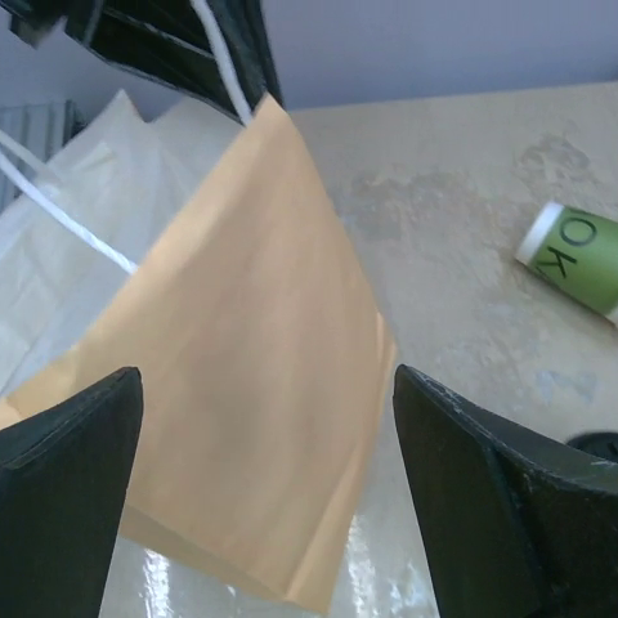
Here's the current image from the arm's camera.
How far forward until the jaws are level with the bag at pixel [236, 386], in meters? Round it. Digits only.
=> 0.04
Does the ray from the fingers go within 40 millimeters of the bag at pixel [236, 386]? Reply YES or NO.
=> NO.
